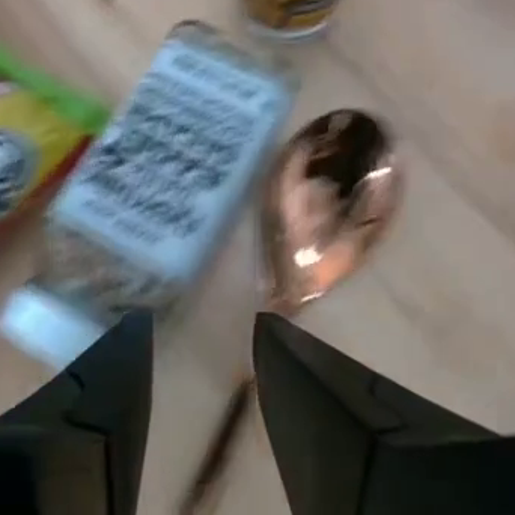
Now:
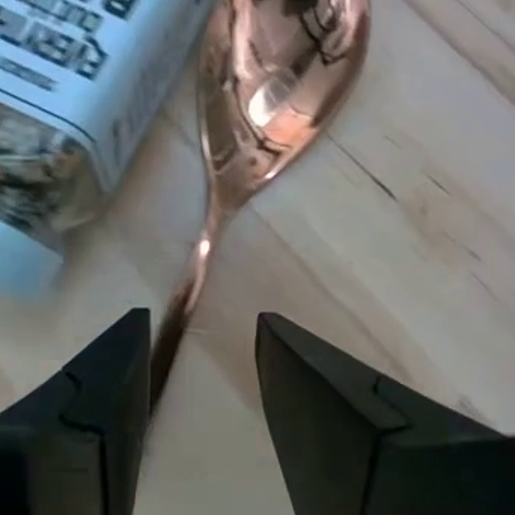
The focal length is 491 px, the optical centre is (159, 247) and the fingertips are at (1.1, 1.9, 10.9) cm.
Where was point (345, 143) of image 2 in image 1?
[379, 274]
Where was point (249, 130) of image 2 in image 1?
[300, 266]
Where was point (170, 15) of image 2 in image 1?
[247, 188]
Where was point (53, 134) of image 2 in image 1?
[156, 274]
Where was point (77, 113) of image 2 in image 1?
[175, 259]
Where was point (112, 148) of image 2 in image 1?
[200, 280]
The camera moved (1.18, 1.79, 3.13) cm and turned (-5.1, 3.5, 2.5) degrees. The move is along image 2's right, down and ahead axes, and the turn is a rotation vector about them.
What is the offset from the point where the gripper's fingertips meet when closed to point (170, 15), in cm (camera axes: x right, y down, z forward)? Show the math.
Match in image 1: (247, 188)
Lens distortion: small
Without the rotation = (247, 188) rotated by (5.1, -3.5, -2.5) degrees = (214, 141)
Shift in y = 141 - 15 = 126 px
Pixels from centre = 141 - 247 = -106 px
Depth = (focal length * move down - pixels from centre * move ahead) / shift = (491 * 1.79 - (-106) * 3.13) / 126 = (878.89 - (-331.78)) / 126 = 1210.67 / 126 = 9.6 cm
Right of the camera = (x - centre x) * depth / focal length = (170 - 159) * 9.6 / 491 = 0.2 cm
Down from the camera = (y - centre y) * depth / focal length = (15 - 247) * 9.6 / 491 = -4.5 cm
From the fingertips = (right, down, depth) - fingertips = (0.2, -4.5, 9.6) - (1.1, 1.9, 10.9) = (-0.9, -6.4, -1.3) cm
Is that point where the fingertips would close? no
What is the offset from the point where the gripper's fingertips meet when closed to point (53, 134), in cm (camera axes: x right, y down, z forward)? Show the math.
Match in image 1: (156, 274)
Lens distortion: small
Without the rotation = (156, 274) rotated by (5.1, -3.5, -2.5) degrees = (126, 231)
Shift in y = 231 - 134 = 97 px
Pixels from centre = 231 - 247 = -16 px
Depth = (focal length * move down - pixels from centre * move ahead) / shift = (491 * 1.79 - (-16) * 3.13) / 97 = (878.89 - (-50.08)) / 97 = 928.97 / 97 = 9.6 cm
Right of the camera = (x - centre x) * depth / focal length = (53 - 159) * 9.6 / 491 = -2.1 cm
Down from the camera = (y - centre y) * depth / focal length = (134 - 247) * 9.6 / 491 = -2.2 cm
From the fingertips = (right, down, depth) - fingertips = (-2.1, -2.2, 9.6) - (1.1, 1.9, 10.9) = (-3.2, -4.1, -1.3) cm
Is that point where the fingertips would close? no
